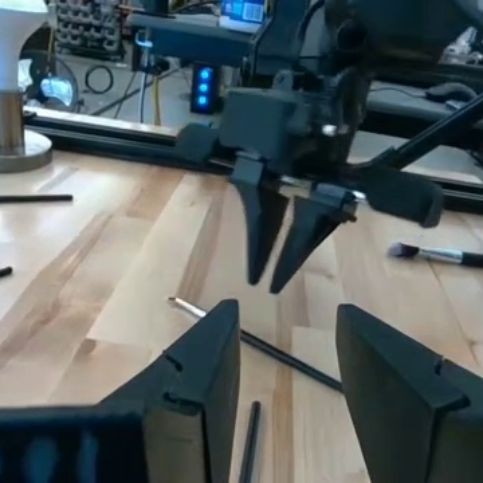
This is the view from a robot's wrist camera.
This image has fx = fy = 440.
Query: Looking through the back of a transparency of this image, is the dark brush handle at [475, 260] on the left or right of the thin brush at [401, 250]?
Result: left
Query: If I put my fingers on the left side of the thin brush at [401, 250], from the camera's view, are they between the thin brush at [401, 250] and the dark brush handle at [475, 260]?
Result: no
